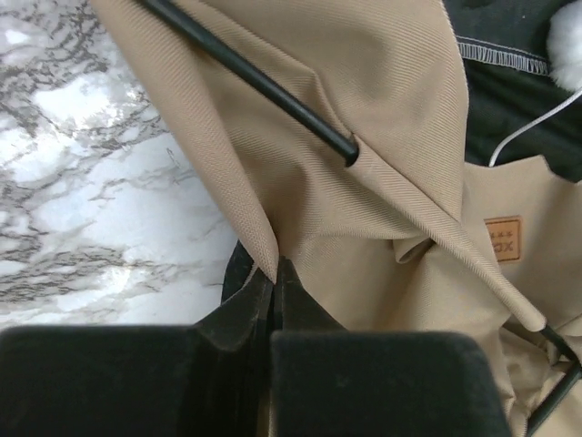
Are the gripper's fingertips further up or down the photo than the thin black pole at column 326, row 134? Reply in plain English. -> In the photo, the gripper's fingertips appear further down.
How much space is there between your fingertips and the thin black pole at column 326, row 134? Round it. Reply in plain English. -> 0.06 meters, roughly.
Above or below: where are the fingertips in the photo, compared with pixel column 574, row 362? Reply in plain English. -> The fingertips appear above pixel column 574, row 362 in the photo.
